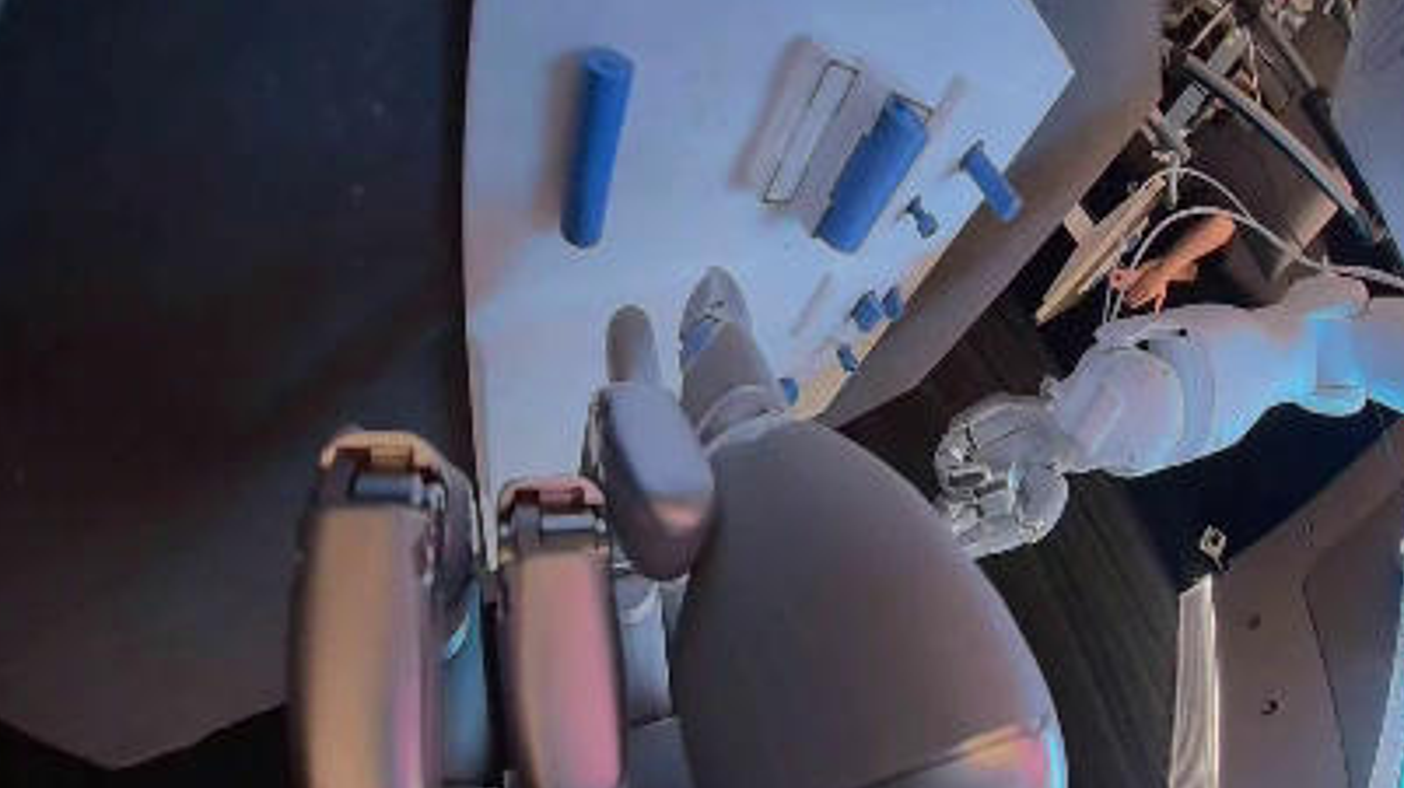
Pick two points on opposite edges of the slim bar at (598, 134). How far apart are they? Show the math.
True size ≈ 5.0 cm
Edges: (585, 247), (608, 49)
Apparent size = √((608 - 585)² + (247 - 49)²) = 199 px
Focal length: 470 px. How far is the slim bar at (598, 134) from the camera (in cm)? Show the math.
Distance = focal length × true size / apparent size = 470 × 5.0 / 199 = 11.8 cm
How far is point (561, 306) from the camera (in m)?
0.179
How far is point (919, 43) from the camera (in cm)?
17.6
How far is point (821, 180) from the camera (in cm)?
19.0
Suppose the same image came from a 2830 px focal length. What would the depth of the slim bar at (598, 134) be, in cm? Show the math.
Distance = focal length × true size / apparent size = 2830 × 5.0 / 199 = 71.1 cm
